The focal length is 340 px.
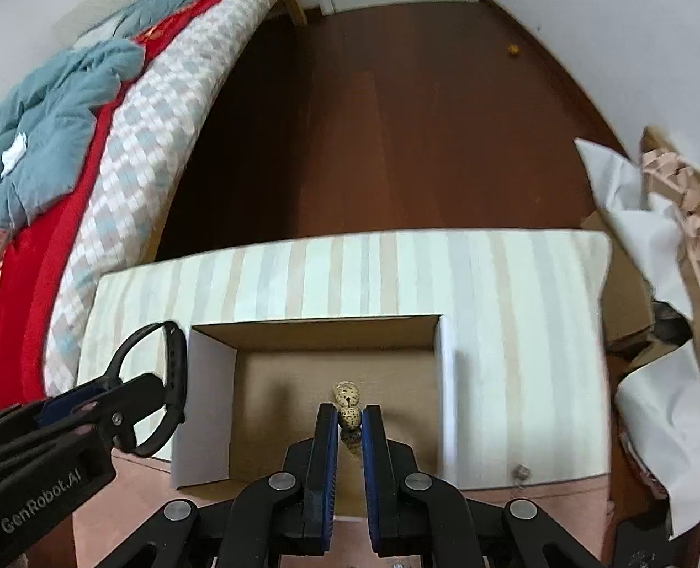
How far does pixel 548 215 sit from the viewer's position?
0.77 metres

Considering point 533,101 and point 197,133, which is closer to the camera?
point 197,133

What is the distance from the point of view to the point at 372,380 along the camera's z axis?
0.25 meters

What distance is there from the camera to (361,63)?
120.9 centimetres

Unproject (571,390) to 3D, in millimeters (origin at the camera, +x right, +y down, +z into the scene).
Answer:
(174, 77, 215)

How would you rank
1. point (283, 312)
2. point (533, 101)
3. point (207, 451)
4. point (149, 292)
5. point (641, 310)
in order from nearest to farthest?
point (207, 451), point (283, 312), point (149, 292), point (641, 310), point (533, 101)

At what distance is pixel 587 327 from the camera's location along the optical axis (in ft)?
0.76

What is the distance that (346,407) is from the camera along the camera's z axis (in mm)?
121

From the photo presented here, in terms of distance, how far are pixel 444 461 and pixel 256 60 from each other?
1.86 meters

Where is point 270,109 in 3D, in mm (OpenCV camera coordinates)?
(-303, -687, 1175)

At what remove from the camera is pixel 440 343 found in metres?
0.19

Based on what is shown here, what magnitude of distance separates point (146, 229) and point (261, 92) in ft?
3.60

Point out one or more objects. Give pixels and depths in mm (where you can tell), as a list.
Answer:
- box (202, 395): 227 mm
- wooden bead bracelet (347, 400)
- striped cloth (506, 295): 258 mm
- bed (75, 135)

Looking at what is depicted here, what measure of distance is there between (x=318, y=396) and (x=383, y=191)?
72.5cm

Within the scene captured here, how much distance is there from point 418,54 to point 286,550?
155.3cm

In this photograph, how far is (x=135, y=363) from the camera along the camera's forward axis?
30.7 centimetres

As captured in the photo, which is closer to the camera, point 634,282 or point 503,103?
point 634,282

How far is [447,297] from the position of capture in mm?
268
